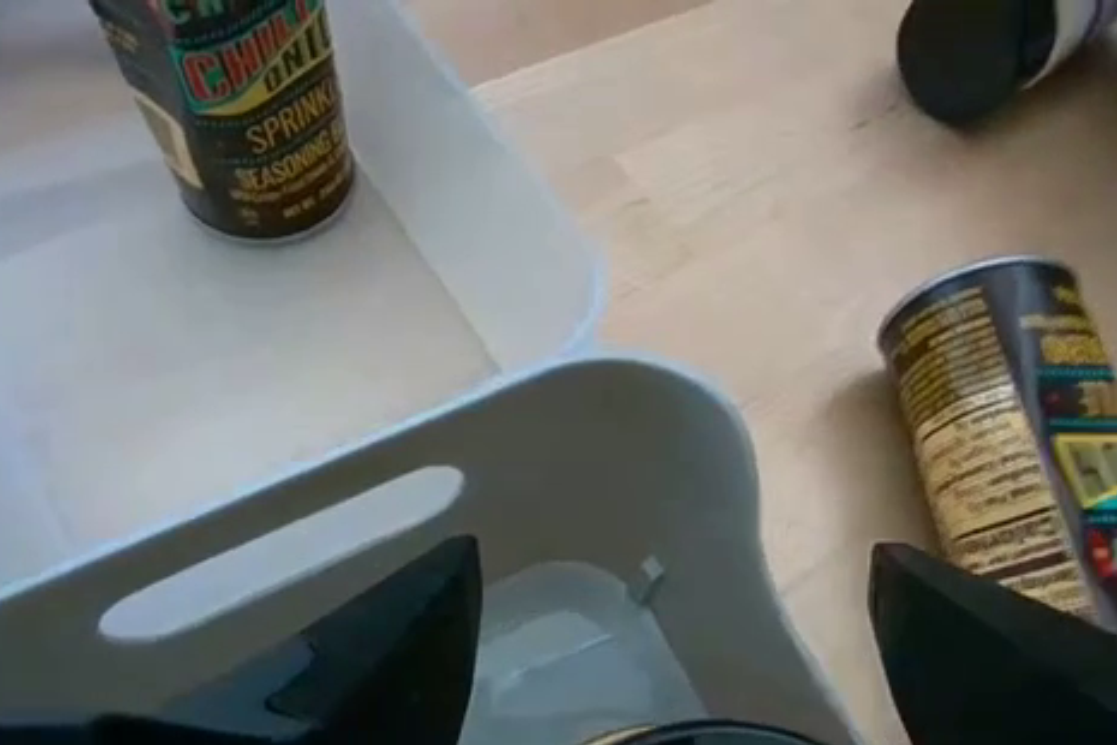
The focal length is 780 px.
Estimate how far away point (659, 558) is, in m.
0.169
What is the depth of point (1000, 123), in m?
0.276
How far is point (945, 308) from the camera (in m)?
0.185
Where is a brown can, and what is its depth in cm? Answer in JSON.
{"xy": [229, 73], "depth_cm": 17.7}
